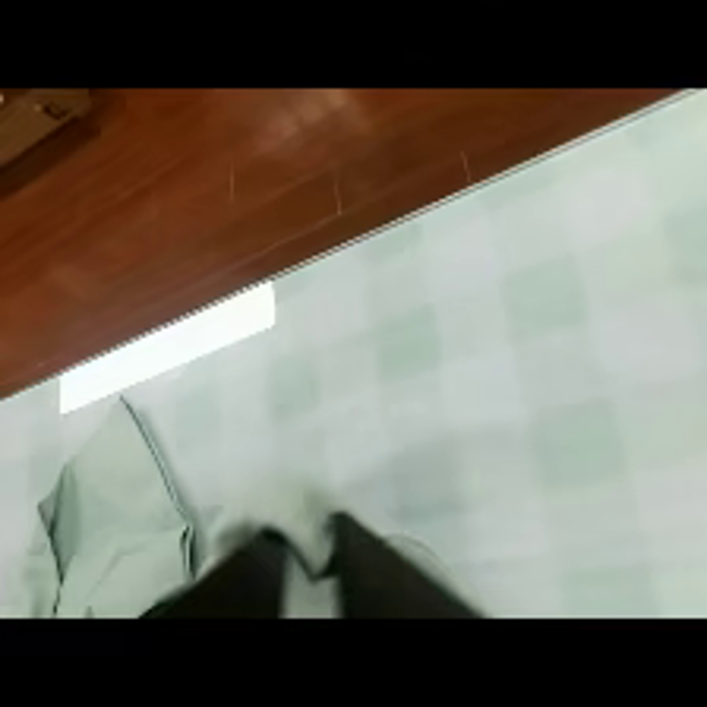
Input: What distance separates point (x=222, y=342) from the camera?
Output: around 49.4 cm
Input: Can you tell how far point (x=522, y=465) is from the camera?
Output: around 35.3 cm
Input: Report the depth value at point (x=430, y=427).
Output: around 38.7 cm
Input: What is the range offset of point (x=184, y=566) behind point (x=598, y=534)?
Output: around 13.1 cm
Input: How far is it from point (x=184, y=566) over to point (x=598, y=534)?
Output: around 25.0 cm
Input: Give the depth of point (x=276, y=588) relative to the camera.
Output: around 15.7 cm
